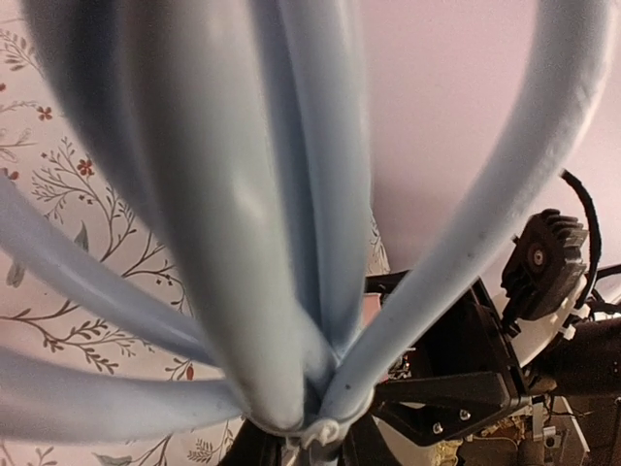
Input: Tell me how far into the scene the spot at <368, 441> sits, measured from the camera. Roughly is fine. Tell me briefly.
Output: I'd say 6 centimetres.
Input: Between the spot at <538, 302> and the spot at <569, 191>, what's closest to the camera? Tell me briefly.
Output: The spot at <538, 302> is the nearer one.
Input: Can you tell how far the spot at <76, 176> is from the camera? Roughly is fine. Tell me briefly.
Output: Somewhere near 18 centimetres.
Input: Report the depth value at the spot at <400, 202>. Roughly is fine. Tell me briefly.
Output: Roughly 74 centimetres.
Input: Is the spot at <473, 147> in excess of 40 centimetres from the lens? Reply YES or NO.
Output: YES
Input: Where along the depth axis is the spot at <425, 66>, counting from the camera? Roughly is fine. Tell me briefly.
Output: It's roughly 65 centimetres from the lens.
